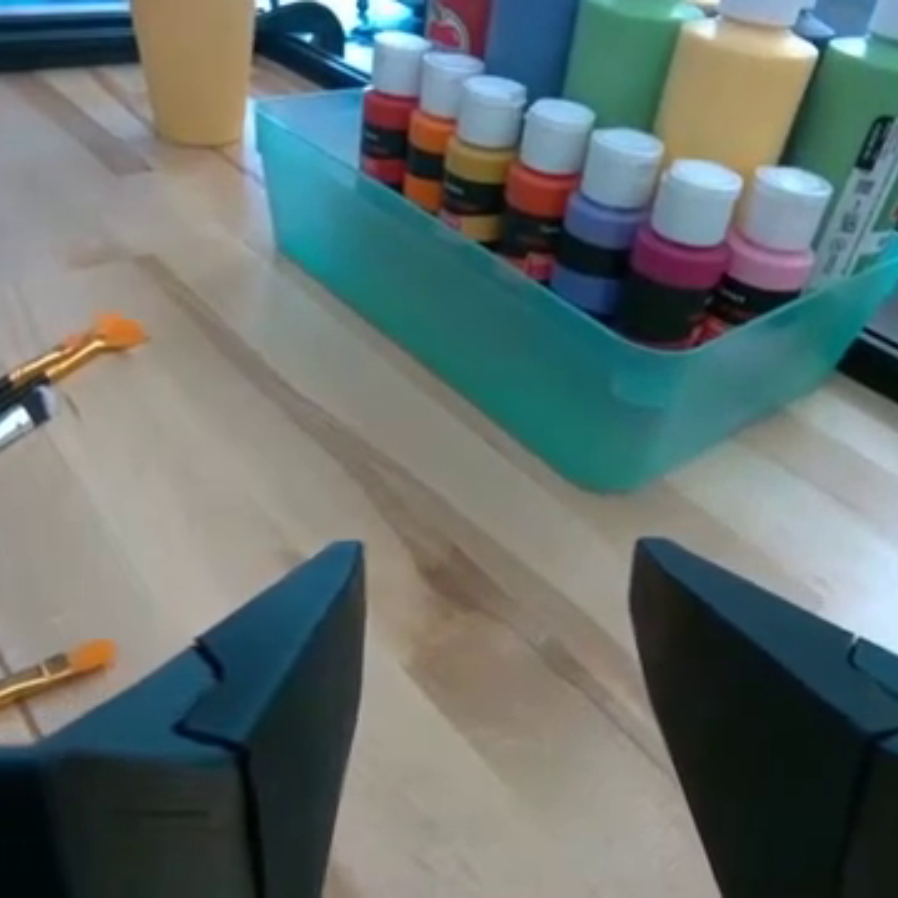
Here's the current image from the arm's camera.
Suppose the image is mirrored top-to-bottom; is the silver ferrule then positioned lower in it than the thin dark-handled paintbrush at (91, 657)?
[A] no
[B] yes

[B] yes

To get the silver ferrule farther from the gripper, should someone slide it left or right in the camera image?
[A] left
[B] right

[A] left

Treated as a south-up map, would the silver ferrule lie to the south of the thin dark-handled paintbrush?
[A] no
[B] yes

[B] yes

